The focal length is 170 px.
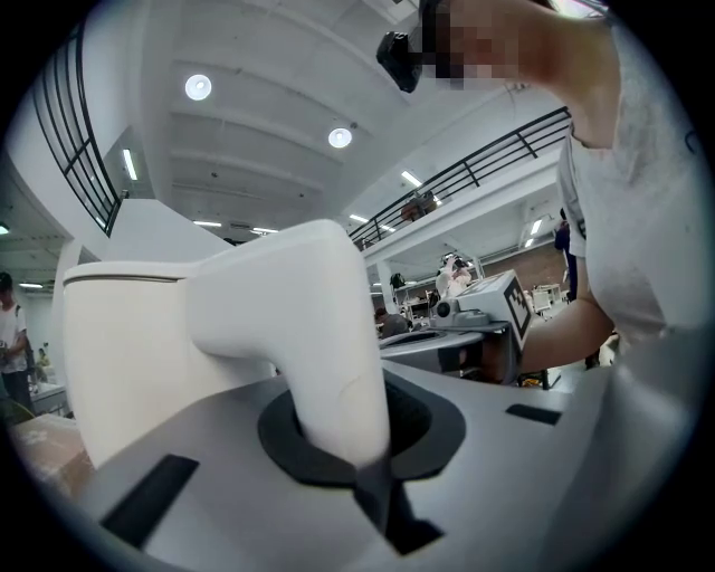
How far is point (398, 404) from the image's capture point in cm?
7.3

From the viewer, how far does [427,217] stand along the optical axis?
3056 mm

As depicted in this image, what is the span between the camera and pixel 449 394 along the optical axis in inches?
2.46

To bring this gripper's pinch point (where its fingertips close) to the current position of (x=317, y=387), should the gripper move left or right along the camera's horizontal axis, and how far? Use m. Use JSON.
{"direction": "left", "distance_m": 0.023}

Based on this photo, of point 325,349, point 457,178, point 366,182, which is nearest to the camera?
point 325,349

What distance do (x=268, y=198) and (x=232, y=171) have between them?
129.9cm

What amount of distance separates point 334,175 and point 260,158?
77.23 inches

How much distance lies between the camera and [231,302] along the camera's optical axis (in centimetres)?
6.1

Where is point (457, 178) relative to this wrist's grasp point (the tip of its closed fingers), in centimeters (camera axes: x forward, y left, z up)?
(272.9, -206.7, 223.9)

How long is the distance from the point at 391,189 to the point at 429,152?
1385 millimetres

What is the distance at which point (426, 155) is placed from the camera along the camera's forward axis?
327.6cm

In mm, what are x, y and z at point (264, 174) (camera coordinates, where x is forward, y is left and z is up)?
(3608, 2406, 2840)

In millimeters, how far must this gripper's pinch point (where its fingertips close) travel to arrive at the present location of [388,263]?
3868

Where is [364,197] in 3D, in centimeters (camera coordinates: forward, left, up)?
(448.9, -22.5, 247.6)

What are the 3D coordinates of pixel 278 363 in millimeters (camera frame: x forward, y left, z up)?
(63, 33, -34)

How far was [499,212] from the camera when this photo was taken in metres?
2.332

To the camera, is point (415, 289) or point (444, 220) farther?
point (415, 289)

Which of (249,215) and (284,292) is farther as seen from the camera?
(249,215)

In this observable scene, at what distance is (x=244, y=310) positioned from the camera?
0.061 metres

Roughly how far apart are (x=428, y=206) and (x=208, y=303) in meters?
4.077

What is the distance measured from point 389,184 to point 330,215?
2051 mm

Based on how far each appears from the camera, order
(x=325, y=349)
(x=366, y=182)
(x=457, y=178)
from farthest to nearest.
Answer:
(x=366, y=182) → (x=457, y=178) → (x=325, y=349)

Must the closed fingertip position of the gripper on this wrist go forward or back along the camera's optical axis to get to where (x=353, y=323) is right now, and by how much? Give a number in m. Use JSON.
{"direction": "back", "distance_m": 0.047}

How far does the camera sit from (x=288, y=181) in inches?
158.25

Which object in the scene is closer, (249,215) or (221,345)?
(221,345)

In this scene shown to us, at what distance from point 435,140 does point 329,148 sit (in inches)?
97.49

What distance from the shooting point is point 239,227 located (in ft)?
15.938
